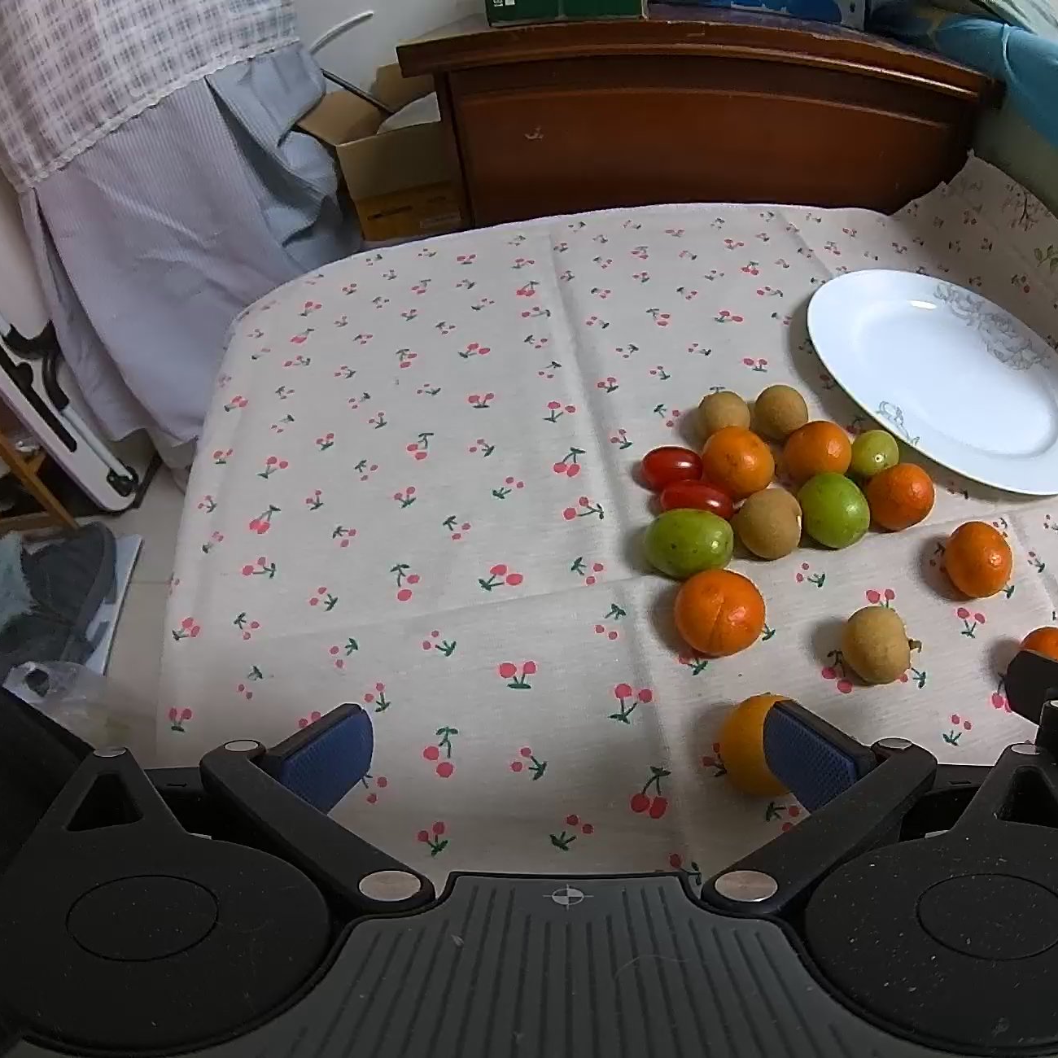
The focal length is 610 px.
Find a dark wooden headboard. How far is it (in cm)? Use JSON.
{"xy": [688, 104], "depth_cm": 37.1}
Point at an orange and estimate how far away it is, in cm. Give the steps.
Position in the image: (719, 611)
Edge pixels: (674, 612), (764, 612)
Span in pixels = 764 - 674 = 90 px
Physical span ~ 3.3 cm
Depth = focal length * physical span / span in pixels = 610 * 3.3 / 90 = 22.4 cm
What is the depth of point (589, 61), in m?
0.342
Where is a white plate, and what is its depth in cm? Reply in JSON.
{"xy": [950, 373], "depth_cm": 30.5}
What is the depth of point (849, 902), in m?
0.054
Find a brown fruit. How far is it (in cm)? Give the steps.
Position in the image: (769, 519)
Edge pixels: (746, 499), (796, 546)
Span in pixels = sqrt((796 - 746)**2 + (546 - 499)**2) = 69 px
Physical span ~ 2.8 cm
Depth = focal length * physical span / span in pixels = 610 * 2.8 / 69 = 24.8 cm
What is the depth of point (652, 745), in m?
0.206
